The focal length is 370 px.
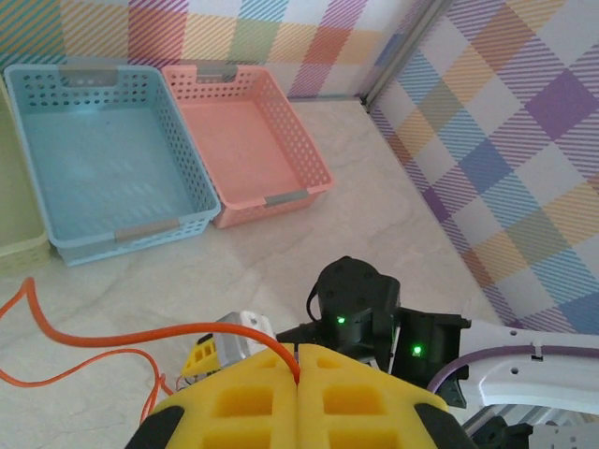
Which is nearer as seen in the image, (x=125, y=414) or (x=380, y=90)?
(x=125, y=414)

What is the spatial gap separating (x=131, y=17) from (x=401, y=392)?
0.647 m

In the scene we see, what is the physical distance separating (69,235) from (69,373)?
0.181 meters

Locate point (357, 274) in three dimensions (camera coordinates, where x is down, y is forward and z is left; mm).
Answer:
(43, 325, -56)

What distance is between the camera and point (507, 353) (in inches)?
12.03

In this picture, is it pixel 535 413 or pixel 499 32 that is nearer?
pixel 535 413

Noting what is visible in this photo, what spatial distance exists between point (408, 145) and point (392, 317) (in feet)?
2.356

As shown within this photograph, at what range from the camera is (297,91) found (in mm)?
854

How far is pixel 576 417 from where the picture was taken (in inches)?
27.05

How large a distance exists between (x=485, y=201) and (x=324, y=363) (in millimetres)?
824

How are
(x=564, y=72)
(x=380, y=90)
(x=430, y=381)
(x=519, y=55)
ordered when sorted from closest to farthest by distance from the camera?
(x=430, y=381) → (x=564, y=72) → (x=519, y=55) → (x=380, y=90)

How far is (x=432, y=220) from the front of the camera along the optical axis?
0.812 m

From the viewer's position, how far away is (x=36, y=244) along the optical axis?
40.3 centimetres

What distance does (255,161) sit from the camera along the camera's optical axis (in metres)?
0.691

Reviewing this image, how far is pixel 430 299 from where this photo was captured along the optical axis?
69.2cm

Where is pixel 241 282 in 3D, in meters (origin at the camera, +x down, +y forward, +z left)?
(0.087, 0.563, 0.081)

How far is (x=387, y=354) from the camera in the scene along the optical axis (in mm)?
332

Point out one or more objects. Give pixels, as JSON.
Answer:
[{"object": "orange cable", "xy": [112, 340]}]
